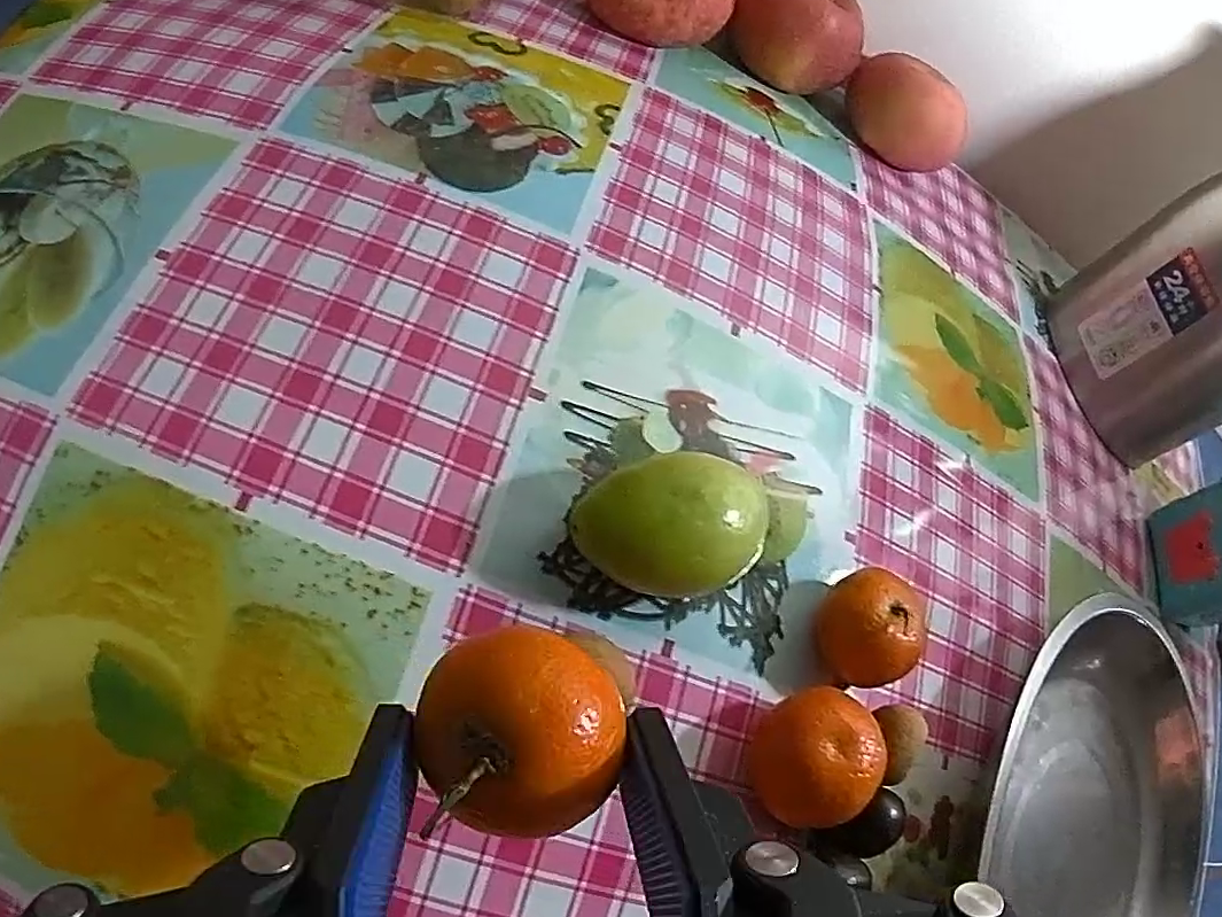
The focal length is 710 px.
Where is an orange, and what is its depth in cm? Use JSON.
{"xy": [520, 722], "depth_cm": 10.4}
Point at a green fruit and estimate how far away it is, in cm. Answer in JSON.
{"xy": [679, 520], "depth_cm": 17.3}
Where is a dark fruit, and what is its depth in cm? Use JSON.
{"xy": [877, 825], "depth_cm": 17.5}
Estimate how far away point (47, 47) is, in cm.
20.4
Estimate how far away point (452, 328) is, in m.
0.210
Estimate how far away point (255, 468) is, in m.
0.181
